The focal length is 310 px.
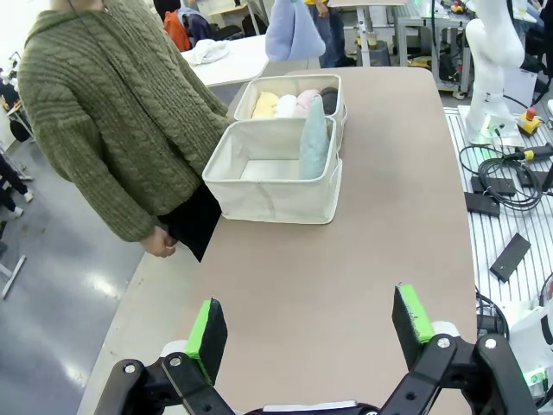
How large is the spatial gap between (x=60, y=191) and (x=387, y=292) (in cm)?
334.3

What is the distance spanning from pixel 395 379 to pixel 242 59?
4.947 ft

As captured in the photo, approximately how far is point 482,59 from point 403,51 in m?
1.892

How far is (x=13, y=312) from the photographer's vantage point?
1897 millimetres

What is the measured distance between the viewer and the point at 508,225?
28.21 inches

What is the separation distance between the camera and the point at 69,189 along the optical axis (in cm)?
276.5

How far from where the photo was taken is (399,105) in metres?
0.910

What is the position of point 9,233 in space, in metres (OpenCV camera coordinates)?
(-2.920, 0.258, 2.570)

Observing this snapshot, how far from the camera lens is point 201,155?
0.773 metres

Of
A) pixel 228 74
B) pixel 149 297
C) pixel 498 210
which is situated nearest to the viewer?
pixel 498 210

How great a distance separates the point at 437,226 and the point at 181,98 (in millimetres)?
662

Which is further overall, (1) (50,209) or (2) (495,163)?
(1) (50,209)

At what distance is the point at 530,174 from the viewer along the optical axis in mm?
763

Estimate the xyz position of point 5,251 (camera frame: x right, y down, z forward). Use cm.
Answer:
(-283.9, 42.9, 241.2)

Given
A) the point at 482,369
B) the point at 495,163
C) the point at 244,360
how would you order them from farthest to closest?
1. the point at 495,163
2. the point at 244,360
3. the point at 482,369

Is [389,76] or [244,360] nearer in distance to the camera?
[244,360]

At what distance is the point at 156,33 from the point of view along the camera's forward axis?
2.097 feet

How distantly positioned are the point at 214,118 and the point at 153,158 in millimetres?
213

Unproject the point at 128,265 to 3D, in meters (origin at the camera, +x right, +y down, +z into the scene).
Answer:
(-0.988, 0.374, 1.944)

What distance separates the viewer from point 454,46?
2.366 meters

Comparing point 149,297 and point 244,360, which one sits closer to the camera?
point 244,360

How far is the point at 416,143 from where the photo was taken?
0.791m

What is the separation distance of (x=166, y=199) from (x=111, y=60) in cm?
36.2
